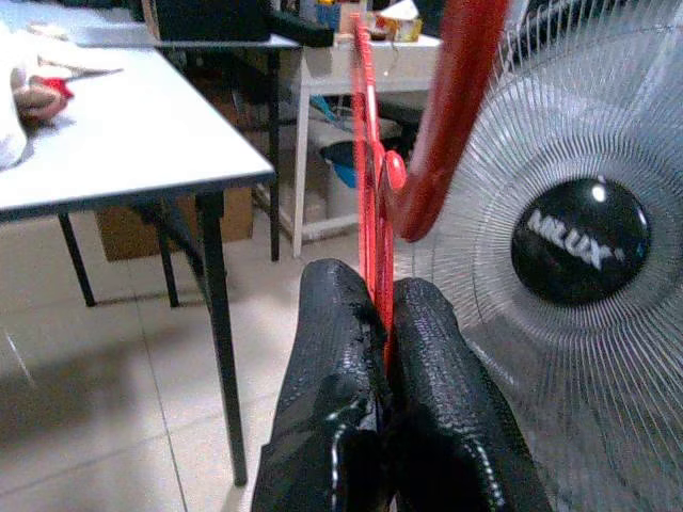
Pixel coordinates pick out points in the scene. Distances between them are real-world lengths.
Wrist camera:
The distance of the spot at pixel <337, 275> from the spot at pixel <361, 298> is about 0.8 centimetres.
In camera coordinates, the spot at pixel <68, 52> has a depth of 68.6 centimetres.
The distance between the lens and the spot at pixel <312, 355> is 6.3 centimetres.
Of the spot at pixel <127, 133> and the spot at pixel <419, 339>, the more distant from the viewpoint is the spot at pixel <127, 133>.
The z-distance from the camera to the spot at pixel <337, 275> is 7.9 centimetres.
